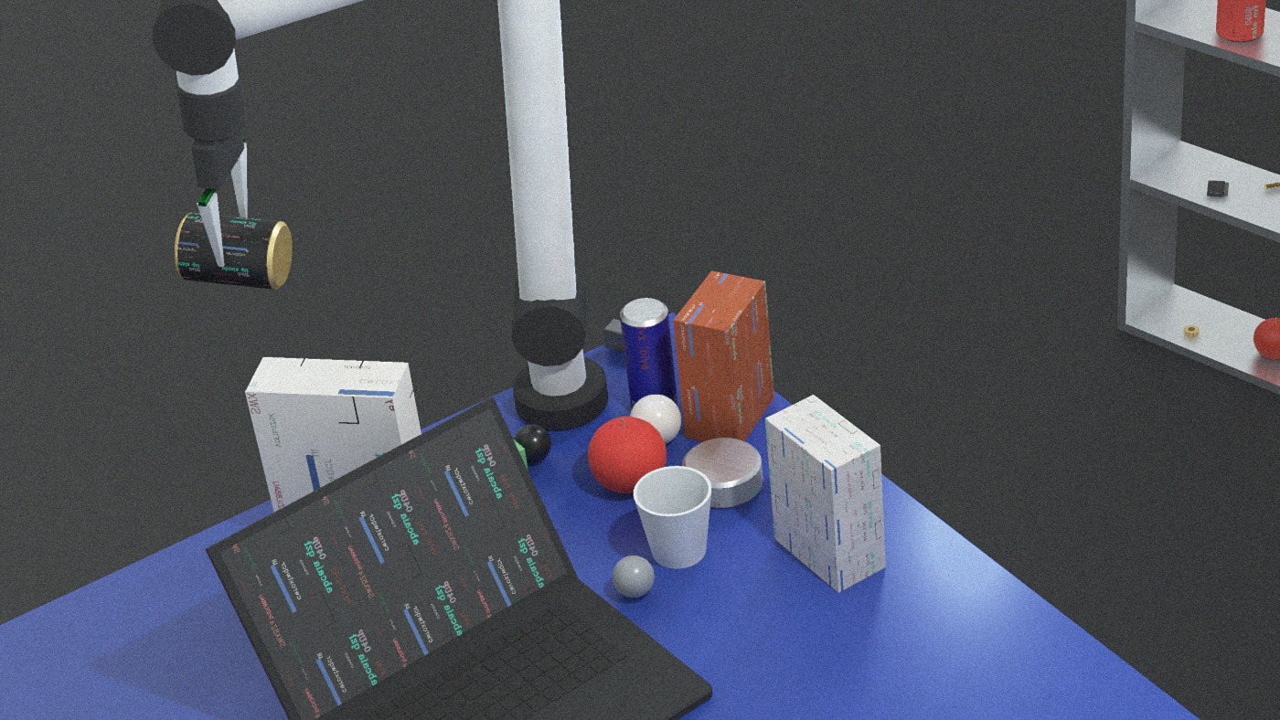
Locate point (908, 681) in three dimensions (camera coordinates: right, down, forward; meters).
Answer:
(0.259, 0.310, 2.297)

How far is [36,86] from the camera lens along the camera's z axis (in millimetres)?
5331

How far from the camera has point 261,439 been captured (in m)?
2.483

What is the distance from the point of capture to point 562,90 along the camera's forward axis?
2.456 meters

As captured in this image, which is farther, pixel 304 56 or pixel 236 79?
pixel 304 56

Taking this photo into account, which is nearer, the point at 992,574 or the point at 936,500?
the point at 992,574

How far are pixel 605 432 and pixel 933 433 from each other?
1582 millimetres

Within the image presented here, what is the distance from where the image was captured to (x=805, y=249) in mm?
4511

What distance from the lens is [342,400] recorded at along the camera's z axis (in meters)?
2.429

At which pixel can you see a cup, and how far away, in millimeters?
(675, 514), 2404 millimeters

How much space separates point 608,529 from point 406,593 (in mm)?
263

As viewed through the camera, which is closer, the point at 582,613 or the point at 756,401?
the point at 582,613

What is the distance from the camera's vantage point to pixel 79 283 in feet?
15.273

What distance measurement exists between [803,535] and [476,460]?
34.0 cm

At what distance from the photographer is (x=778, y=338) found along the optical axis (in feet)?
14.069

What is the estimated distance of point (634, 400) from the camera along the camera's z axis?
104.76 inches

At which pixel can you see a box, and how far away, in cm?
[724,357], 253.9 cm

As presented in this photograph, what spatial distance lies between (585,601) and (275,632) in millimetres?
321

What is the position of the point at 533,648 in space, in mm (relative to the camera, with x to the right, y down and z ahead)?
(-106, 287, 2367)
